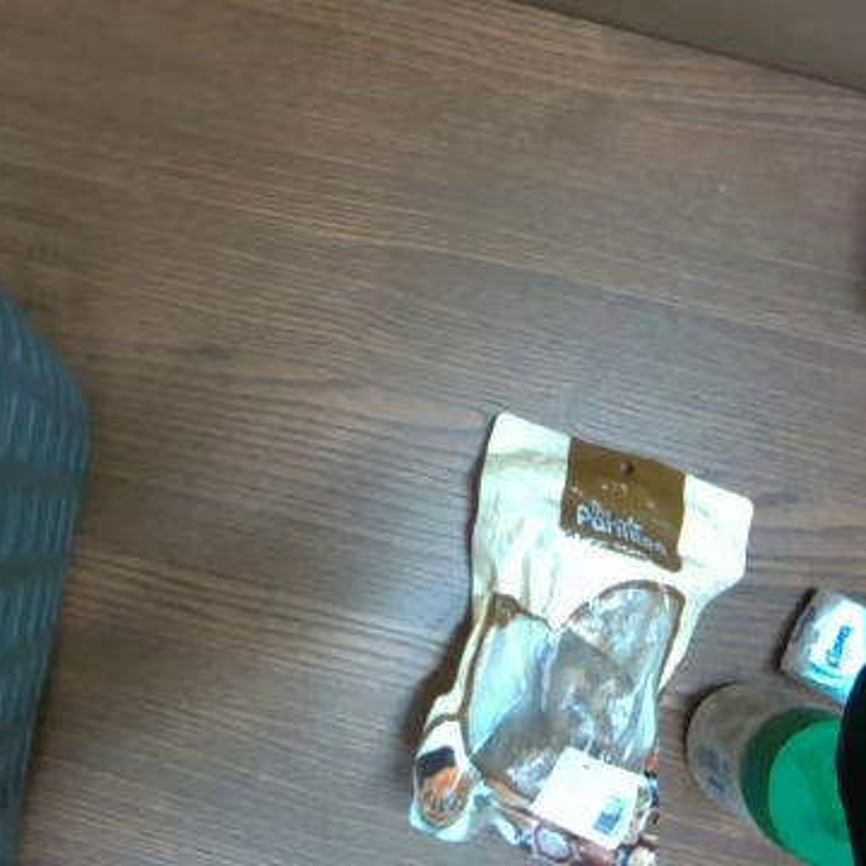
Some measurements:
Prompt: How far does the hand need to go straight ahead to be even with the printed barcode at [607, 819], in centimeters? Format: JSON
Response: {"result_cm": 19.3}

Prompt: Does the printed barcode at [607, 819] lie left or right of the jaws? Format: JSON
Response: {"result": "right"}

